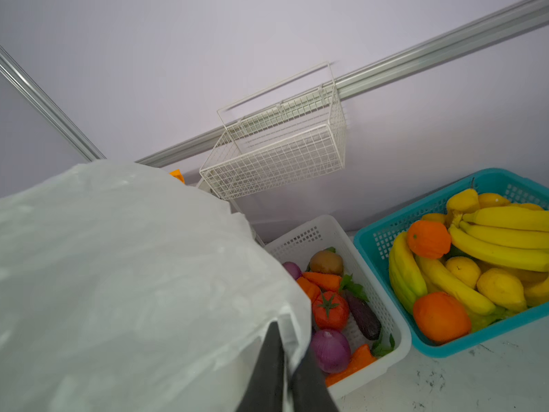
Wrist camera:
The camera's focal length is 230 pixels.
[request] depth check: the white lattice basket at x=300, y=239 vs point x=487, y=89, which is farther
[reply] That's the white lattice basket at x=300, y=239.
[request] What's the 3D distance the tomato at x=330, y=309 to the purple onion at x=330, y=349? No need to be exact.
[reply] I'd say 3 inches.
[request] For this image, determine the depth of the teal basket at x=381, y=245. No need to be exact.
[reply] It's 21 inches away.
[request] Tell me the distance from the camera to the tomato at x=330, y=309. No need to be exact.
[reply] 19 inches.
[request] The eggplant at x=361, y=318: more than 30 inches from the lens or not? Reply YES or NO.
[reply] NO
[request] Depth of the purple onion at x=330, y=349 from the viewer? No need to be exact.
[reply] I'd say 16 inches.
